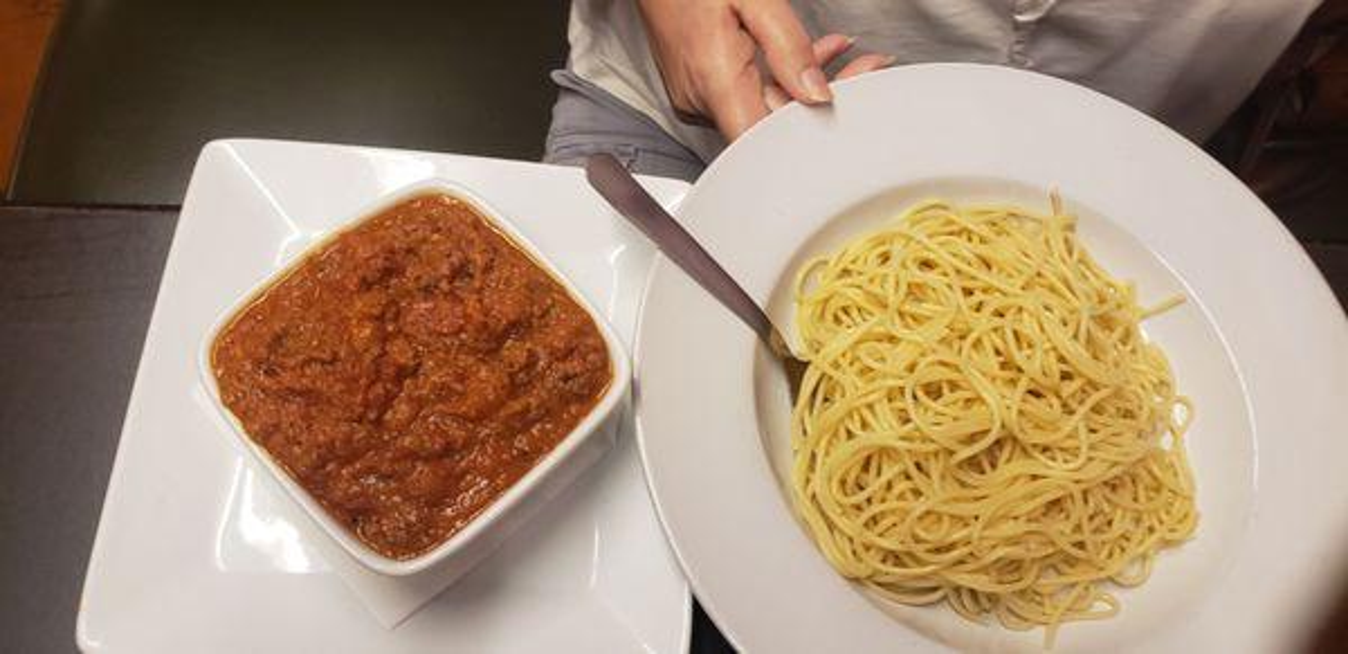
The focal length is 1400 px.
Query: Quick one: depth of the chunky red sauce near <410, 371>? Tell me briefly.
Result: Estimated at 56.5cm.
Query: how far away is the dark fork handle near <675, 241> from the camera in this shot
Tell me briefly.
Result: Roughly 58.9cm.
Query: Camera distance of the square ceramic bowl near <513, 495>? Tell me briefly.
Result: About 53.9cm.
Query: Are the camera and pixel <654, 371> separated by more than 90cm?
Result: no
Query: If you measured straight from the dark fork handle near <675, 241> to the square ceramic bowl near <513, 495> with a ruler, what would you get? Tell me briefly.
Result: Just about 12.9cm.
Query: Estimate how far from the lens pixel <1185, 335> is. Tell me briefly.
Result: About 63.3cm.
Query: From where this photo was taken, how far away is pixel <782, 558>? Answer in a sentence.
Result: Its depth is about 56.3cm.
